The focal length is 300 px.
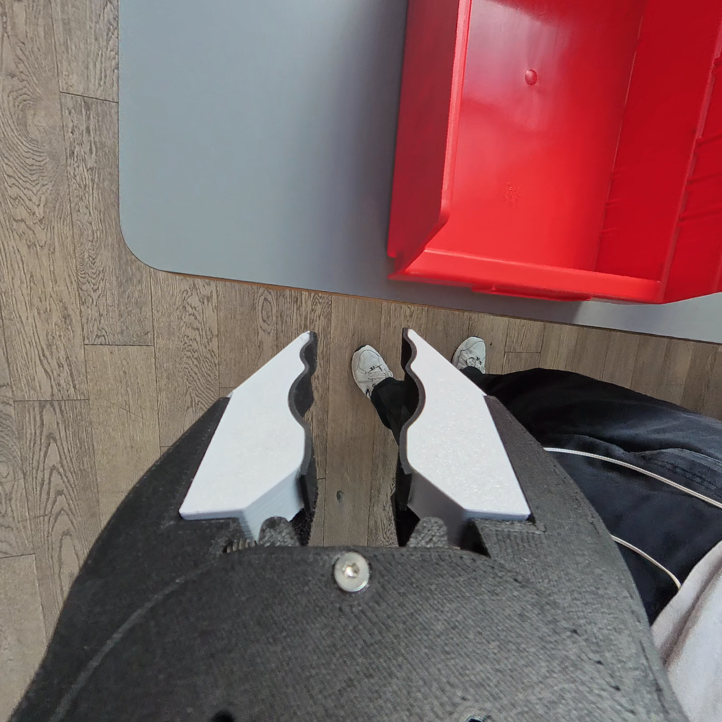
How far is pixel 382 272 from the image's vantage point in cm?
21.6

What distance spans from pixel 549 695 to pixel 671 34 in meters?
0.376

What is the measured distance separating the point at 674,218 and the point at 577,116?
0.340 ft

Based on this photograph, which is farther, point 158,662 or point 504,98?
point 504,98

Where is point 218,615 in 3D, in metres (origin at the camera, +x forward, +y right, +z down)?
(0.045, -0.021, 0.038)

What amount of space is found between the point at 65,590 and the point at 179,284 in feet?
3.178

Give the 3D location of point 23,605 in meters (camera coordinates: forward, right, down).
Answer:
(0.877, -0.978, 0.707)

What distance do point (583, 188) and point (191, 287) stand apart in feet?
2.937

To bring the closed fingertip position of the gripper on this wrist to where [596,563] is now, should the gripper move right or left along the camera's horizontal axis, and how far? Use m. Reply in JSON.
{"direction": "right", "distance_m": 0.043}

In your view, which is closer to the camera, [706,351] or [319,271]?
[319,271]

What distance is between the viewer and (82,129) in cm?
73.7

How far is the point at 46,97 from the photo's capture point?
711 mm

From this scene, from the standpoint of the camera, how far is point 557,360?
1207mm

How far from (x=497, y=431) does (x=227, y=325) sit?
0.923m

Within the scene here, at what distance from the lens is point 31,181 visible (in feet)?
2.393

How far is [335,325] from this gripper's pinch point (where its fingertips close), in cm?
82.5

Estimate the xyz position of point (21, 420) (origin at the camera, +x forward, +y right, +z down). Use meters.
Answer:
(0.803, -0.899, 0.159)

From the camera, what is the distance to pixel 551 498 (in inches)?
2.55

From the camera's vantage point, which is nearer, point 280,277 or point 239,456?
point 239,456

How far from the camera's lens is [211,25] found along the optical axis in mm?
169

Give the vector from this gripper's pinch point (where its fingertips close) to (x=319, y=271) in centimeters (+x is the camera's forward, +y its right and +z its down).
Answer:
(5.3, -2.8, -4.6)

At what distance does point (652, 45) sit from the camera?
0.222 m

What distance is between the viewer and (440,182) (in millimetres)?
117

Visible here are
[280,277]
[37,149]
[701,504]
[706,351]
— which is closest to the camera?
[280,277]

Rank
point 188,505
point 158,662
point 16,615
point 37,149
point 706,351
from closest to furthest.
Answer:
point 158,662, point 188,505, point 37,149, point 16,615, point 706,351

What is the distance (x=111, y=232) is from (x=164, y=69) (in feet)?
2.744

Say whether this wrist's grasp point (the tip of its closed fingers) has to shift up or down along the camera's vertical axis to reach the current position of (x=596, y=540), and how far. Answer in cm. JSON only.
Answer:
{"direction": "down", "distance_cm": 4.9}
